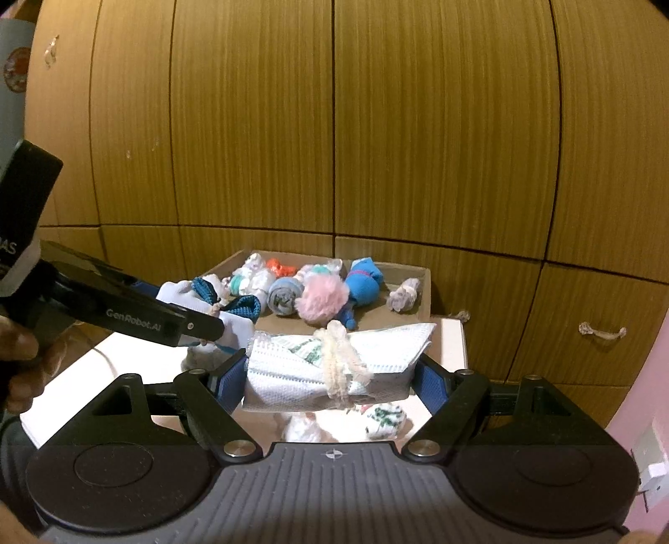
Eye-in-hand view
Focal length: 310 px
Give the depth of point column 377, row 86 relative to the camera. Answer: 0.375 meters.
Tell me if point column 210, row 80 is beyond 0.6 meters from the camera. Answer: No.
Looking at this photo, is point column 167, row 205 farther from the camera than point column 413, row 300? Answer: Yes.
